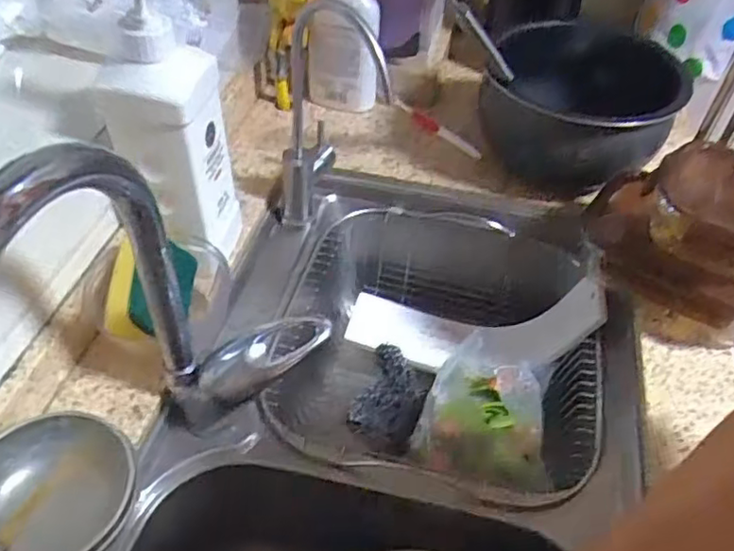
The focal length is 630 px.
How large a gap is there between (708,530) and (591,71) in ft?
1.778

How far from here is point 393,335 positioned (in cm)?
78.7

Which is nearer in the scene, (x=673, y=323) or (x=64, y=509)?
(x=64, y=509)

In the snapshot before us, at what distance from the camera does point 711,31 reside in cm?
82.2

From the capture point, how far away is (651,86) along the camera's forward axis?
2.489 ft

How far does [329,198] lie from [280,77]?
0.601 feet

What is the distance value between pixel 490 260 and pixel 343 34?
330 millimetres

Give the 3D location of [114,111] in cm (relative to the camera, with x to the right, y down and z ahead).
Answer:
(-20.1, -13.0, 50.5)

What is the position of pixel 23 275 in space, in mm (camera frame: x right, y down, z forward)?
(-267, 0, 494)

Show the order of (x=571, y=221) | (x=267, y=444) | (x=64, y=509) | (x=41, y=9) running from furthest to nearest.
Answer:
1. (x=571, y=221)
2. (x=41, y=9)
3. (x=267, y=444)
4. (x=64, y=509)

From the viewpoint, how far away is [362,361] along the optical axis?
0.773 m

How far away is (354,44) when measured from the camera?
793 millimetres

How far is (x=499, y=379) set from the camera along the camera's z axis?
65.0 cm

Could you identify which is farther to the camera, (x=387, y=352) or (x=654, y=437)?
(x=387, y=352)

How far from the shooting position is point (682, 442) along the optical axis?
0.535 meters

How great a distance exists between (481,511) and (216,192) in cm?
36.9

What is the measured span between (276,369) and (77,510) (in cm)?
17.2

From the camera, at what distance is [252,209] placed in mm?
724

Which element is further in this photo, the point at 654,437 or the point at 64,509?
the point at 654,437

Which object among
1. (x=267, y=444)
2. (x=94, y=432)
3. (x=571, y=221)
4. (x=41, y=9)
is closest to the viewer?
(x=94, y=432)

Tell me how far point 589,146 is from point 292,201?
331 mm

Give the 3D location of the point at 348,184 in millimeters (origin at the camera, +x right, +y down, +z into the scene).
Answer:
(-23, -112, 776)

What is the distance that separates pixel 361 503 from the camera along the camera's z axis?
0.583 meters
